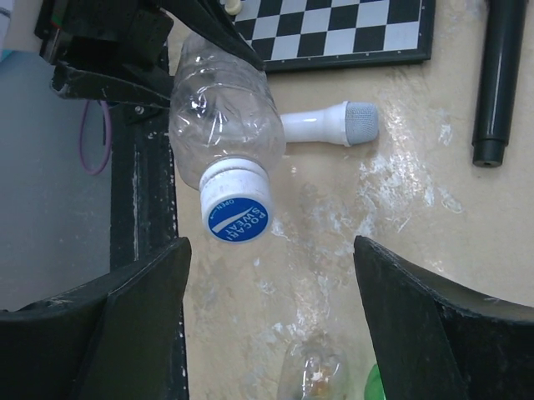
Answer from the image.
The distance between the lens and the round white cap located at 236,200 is 13 cm.
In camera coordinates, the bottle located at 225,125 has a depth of 15 cm.
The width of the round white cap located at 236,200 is 3 cm.
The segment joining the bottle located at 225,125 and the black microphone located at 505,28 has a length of 33 cm.
